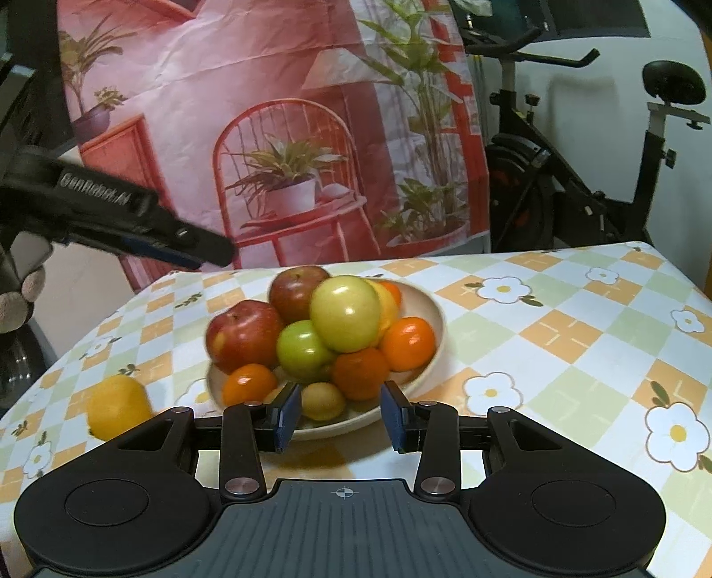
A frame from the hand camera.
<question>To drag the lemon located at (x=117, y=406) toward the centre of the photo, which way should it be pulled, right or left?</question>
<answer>right</answer>
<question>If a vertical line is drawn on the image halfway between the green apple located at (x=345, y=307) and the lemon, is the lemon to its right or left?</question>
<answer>left</answer>
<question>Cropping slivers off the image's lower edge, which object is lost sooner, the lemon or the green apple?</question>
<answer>the lemon</answer>
